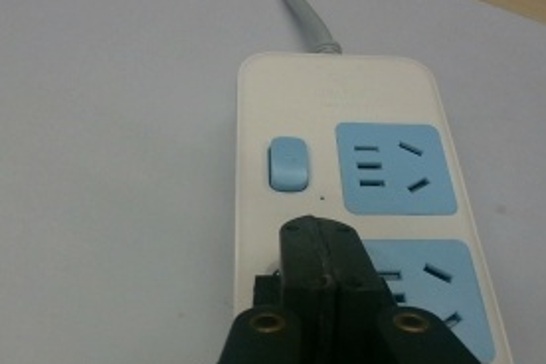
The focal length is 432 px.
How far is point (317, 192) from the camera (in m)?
0.126
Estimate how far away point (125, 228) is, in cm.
14.9
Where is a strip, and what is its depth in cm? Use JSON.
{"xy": [352, 103], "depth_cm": 14.4}
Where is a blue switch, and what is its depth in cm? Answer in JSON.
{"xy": [287, 164], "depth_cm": 12.7}
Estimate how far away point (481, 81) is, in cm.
19.7
